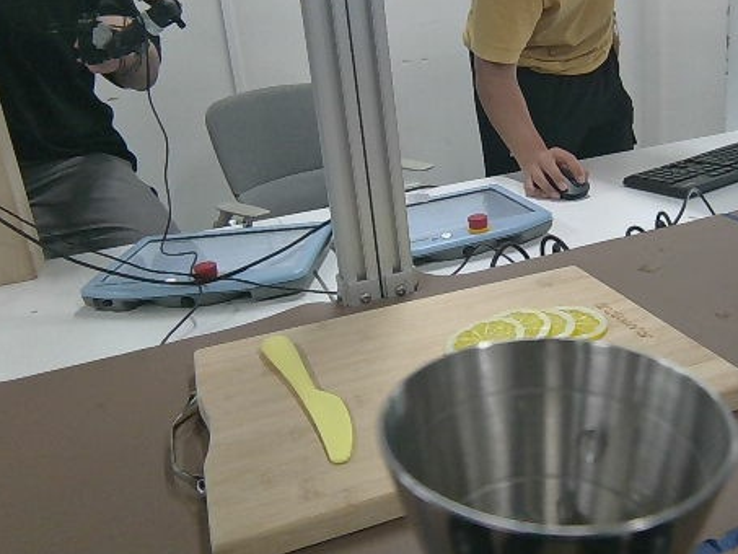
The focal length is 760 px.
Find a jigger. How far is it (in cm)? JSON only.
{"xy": [557, 468], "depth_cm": 13.7}
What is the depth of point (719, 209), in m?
1.188
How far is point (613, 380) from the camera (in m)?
0.132
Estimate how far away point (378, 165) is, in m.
0.634
